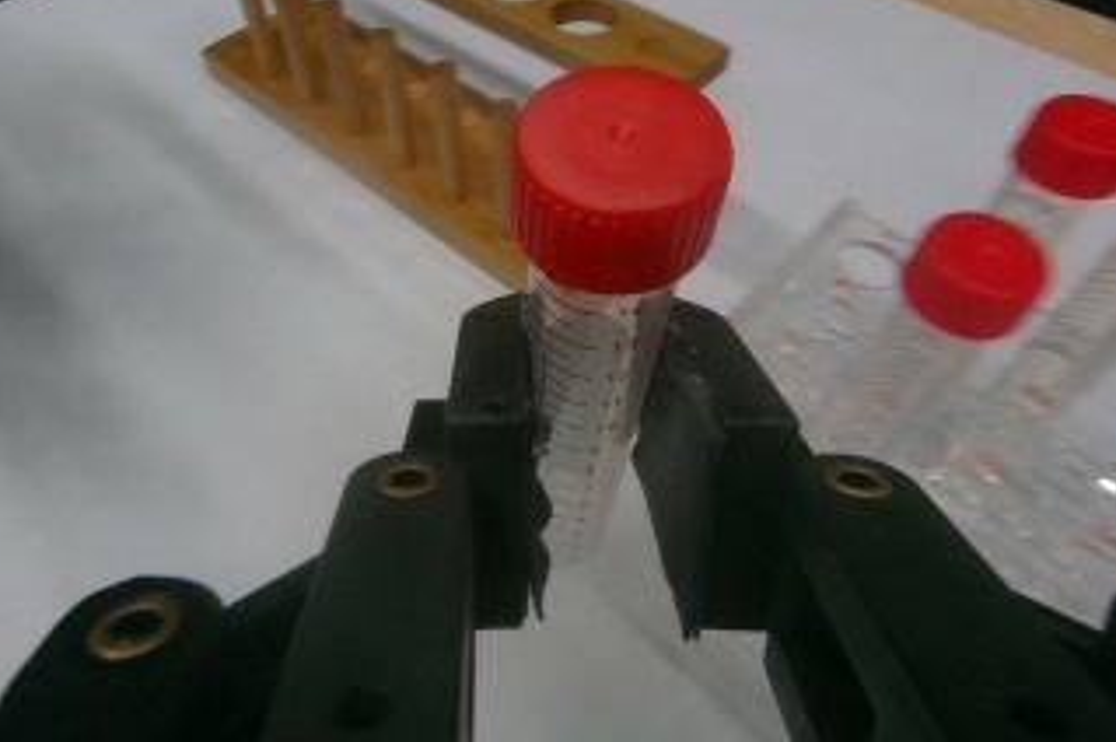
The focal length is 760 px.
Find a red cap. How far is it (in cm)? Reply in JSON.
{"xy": [620, 159], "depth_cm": 6.1}
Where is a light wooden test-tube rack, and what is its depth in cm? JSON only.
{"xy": [404, 124], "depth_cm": 29.3}
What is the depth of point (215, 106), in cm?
36.4
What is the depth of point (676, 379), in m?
0.09
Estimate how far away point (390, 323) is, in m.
0.28
